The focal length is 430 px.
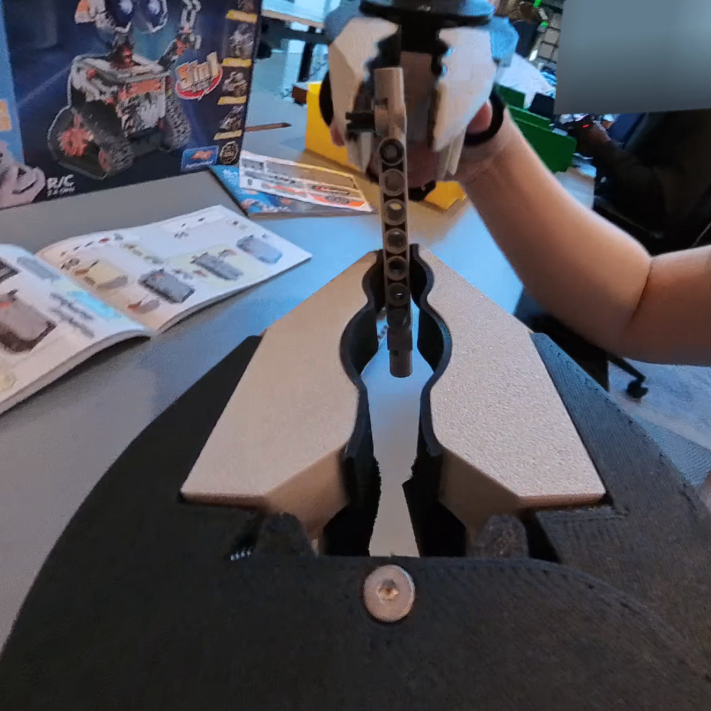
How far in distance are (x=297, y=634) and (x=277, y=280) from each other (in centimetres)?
36.7

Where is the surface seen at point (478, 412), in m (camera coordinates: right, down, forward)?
(0.023, 0.009, 0.078)

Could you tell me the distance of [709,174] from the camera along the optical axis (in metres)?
0.863

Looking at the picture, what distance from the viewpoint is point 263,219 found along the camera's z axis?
479 mm

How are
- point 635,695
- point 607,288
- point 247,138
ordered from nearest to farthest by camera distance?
1. point 635,695
2. point 607,288
3. point 247,138

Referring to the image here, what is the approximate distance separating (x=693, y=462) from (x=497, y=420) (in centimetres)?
57.2

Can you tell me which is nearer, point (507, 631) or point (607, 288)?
point (507, 631)

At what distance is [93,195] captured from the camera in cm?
43.0

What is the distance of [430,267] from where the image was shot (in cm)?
11.7

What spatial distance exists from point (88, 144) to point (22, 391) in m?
0.264

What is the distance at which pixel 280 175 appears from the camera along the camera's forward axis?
57.2cm

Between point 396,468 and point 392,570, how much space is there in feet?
0.755

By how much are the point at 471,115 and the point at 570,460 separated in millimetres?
139

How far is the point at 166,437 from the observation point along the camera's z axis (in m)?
0.080

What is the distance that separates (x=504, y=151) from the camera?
284 millimetres

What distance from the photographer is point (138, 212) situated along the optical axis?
0.427 m

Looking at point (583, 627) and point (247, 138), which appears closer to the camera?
point (583, 627)

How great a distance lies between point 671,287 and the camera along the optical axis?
32.7 cm

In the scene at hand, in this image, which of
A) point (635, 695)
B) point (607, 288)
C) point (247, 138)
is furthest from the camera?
point (247, 138)

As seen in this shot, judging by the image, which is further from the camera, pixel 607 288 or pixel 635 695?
pixel 607 288

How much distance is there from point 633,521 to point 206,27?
533 millimetres

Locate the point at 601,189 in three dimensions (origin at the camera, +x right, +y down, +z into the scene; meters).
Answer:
(0.679, -0.460, 1.065)

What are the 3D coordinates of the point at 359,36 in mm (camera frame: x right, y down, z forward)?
(2, -145, 176)
